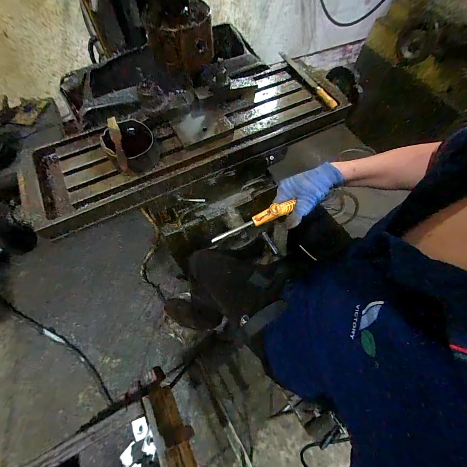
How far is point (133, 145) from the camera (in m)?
0.484
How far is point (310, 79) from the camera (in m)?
0.663
